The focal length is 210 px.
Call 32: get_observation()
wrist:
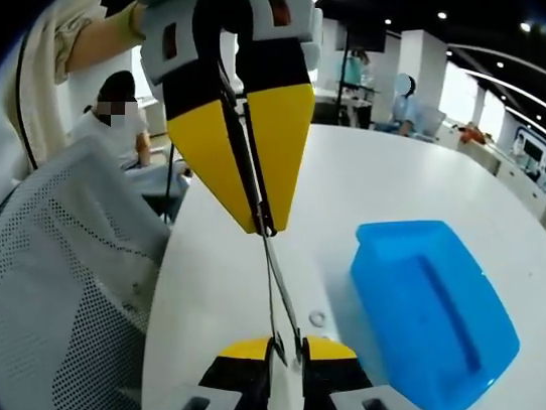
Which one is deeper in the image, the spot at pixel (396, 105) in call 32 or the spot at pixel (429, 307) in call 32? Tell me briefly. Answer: Probably the spot at pixel (396, 105) in call 32.
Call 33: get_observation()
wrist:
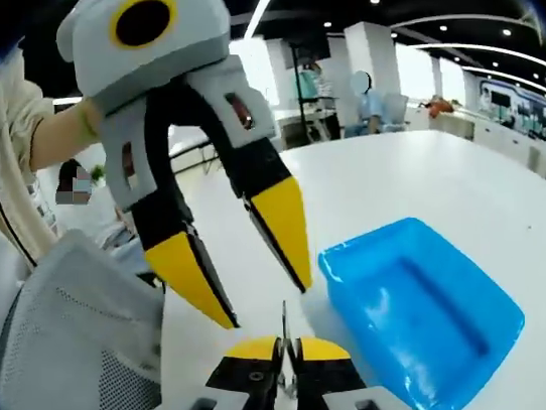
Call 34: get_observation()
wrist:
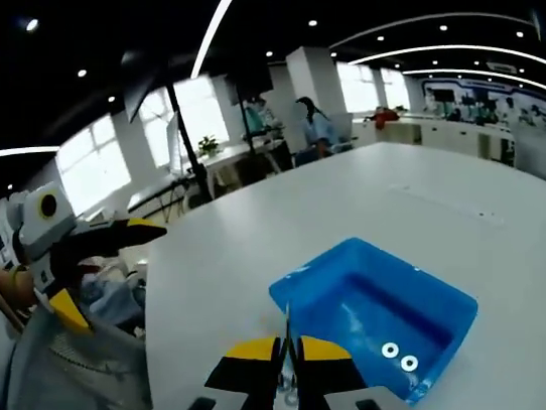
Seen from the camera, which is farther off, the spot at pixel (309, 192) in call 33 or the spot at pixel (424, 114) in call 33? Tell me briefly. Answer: Looks like the spot at pixel (424, 114) in call 33.
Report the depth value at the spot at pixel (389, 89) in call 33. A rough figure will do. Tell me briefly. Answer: Looks like 300 centimetres.
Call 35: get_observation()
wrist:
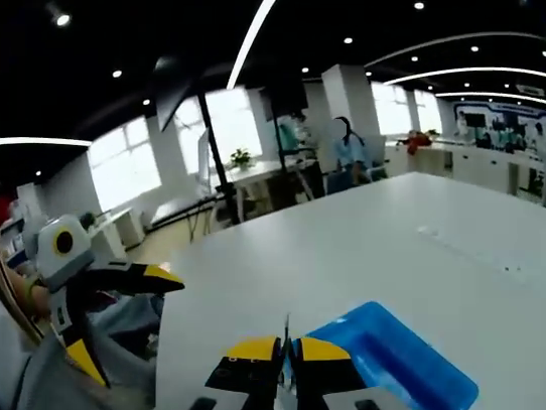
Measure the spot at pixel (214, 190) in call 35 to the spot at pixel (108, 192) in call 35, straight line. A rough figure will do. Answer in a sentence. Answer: It comes to 432 centimetres.
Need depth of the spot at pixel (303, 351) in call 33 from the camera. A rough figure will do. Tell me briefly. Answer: 8 centimetres.
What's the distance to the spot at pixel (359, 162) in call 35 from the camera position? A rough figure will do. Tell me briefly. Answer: Depth: 201 centimetres.
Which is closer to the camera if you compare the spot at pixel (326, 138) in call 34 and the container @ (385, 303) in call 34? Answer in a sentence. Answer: The container @ (385, 303) in call 34 is the nearer one.
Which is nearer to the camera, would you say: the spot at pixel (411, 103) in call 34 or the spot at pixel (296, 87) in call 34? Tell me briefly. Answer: Closer: the spot at pixel (296, 87) in call 34
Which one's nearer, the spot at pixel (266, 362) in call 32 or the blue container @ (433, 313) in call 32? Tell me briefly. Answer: The spot at pixel (266, 362) in call 32, I think.
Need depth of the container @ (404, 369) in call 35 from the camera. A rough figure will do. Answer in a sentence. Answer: That's 14 centimetres.
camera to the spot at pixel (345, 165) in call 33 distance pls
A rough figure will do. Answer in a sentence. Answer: The spot at pixel (345, 165) in call 33 sits about 50 centimetres away.
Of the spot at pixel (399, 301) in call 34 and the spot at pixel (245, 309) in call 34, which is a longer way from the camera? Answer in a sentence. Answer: The spot at pixel (245, 309) in call 34 sits farther back.
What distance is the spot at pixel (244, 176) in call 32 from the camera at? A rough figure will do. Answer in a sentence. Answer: The depth is 7 centimetres.
